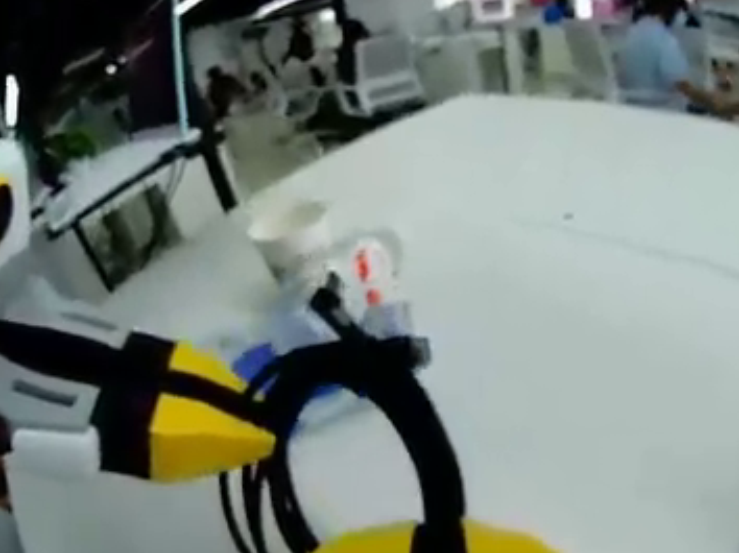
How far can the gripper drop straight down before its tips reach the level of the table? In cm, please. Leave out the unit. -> 9.5
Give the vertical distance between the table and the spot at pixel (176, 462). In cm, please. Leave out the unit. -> 12.1
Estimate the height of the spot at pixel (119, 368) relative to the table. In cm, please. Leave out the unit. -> 13.4
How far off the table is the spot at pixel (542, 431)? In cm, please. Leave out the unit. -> 0.0
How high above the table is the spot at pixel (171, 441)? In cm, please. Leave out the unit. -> 12.8
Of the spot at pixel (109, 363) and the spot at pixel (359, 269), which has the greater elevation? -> spot at pixel (109, 363)
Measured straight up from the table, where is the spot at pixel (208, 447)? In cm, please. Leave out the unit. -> 11.8
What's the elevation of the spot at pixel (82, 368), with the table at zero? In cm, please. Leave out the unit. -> 14.2
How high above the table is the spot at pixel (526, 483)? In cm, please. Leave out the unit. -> 0.0
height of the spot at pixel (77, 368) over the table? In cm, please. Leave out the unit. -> 14.3
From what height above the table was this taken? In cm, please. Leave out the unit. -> 22.0
